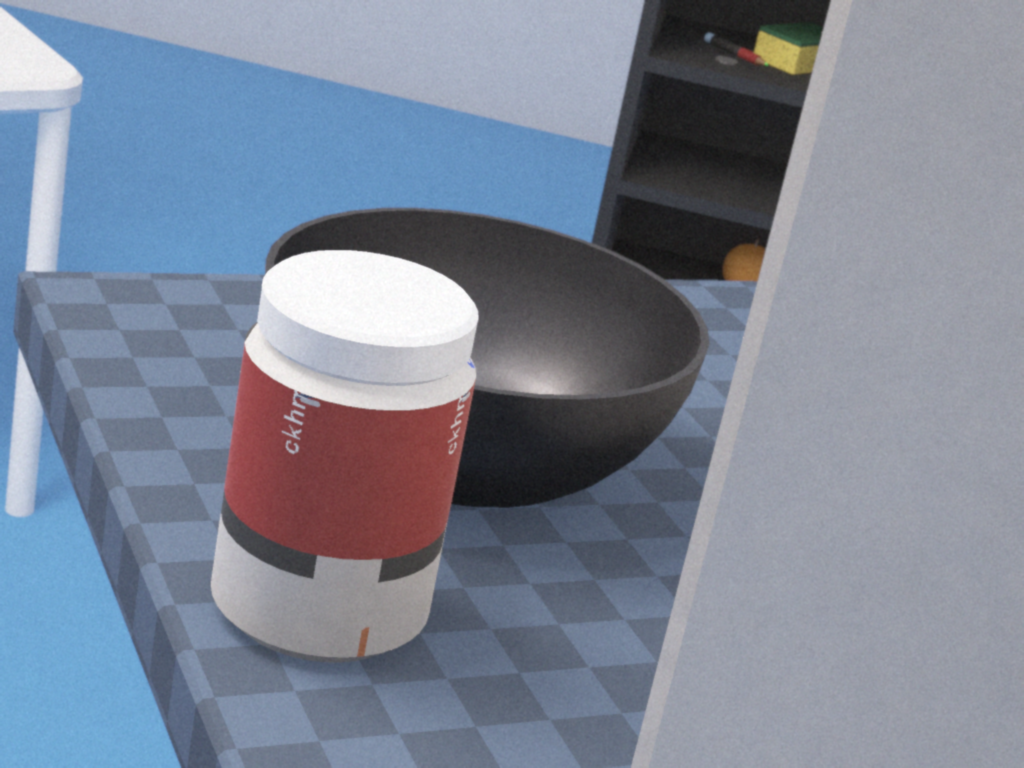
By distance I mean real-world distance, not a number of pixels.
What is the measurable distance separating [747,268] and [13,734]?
43.75 inches

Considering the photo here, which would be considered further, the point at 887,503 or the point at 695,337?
the point at 695,337

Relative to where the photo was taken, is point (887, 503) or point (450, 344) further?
point (450, 344)

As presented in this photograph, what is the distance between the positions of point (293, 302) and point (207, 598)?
109 mm

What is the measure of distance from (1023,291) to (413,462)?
273 mm

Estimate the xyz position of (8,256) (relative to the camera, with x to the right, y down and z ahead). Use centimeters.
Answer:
(-65.2, -16.5, 251.0)

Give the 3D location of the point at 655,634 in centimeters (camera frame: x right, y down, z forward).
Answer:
(4.6, 8.0, 61.6)

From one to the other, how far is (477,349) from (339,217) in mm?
76

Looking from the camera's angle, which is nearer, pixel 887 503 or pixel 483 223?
pixel 887 503

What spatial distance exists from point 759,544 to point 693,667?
27 millimetres

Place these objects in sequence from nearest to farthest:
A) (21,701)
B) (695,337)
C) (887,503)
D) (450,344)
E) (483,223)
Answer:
1. (887,503)
2. (450,344)
3. (695,337)
4. (483,223)
5. (21,701)

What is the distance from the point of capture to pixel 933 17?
0.912ft

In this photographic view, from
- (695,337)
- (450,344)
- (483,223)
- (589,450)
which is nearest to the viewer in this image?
(450,344)

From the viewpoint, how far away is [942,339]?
0.29 meters

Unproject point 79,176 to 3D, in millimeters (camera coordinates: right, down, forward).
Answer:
(-626, -300, 2806)

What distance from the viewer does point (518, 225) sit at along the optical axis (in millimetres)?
738

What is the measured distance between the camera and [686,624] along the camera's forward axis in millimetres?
325

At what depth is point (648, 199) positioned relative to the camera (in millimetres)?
2254

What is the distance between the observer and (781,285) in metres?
0.30

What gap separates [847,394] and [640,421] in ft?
1.07

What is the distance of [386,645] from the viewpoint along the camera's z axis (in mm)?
567

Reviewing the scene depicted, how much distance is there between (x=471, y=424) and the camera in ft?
1.99

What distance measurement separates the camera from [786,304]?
300 mm
